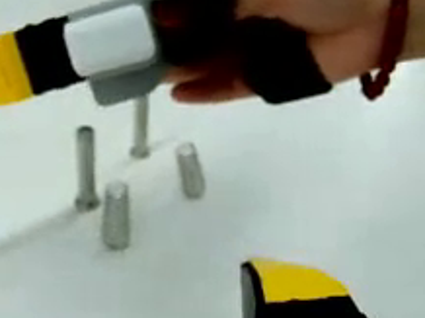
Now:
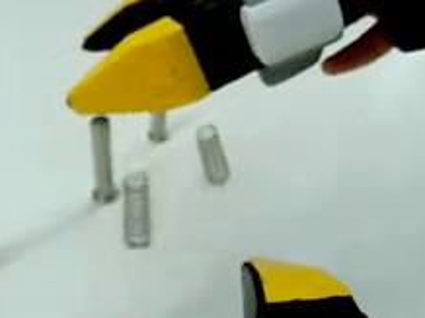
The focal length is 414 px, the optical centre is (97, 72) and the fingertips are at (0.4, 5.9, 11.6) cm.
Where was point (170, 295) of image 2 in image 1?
[147, 296]
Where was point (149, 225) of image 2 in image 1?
[129, 233]
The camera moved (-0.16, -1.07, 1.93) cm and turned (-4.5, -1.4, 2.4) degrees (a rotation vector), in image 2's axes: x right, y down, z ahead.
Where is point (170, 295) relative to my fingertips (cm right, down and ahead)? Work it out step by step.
In image 1: (147, 296)
Lens distortion: large, but it has little effect on this depth
With the camera's turn undone = (147, 296) rotated by (4.5, 1.4, -2.4) degrees = (164, 254)
Shift in y = 254 − 295 = -41 px
Pixels from centre = 254 − 72 = 182 px
Depth = (focal length × move down − pixels from centre × move ahead) / shift = (414 × (-1.07) − 182 × 1.93) / (-41) = (-442.98 − 351.26) / (-41) = -794.24 / (-41) = 19.4 cm
Right of the camera ≈ 3.9 cm
Down from the camera ≈ 11.8 cm
From the fingertips = (right, down, depth) − fingertips = (3.9, 11.8, 19.4) − (0.4, 5.9, 11.6) = (3.5, 5.9, 7.8) cm
Between the fingers? no
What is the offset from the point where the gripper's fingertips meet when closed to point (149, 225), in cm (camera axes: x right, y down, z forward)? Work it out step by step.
In image 1: (129, 233)
Lens distortion: large, but it has little effect on this depth
With the camera's turn undone = (129, 233) rotated by (4.5, 1.4, -2.4) degrees = (144, 195)
Shift in y = 195 − 225 = -30 px
Pixels from centre = 195 − 72 = 123 px
Depth = (focal length × move down − pixels from centre × move ahead) / shift = (414 × (-1.07) − 123 × 1.93) / (-30) = (-442.98 − 237.39) / (-30) = -680.37 / (-30) = 22.7 cm
Right of the camera ≈ 3.1 cm
Down from the camera ≈ 8.8 cm
From the fingertips = (right, down, depth) − fingertips = (3.1, 8.8, 22.7) − (0.4, 5.9, 11.6) = (2.7, 2.9, 11.1) cm
Between the fingers? no
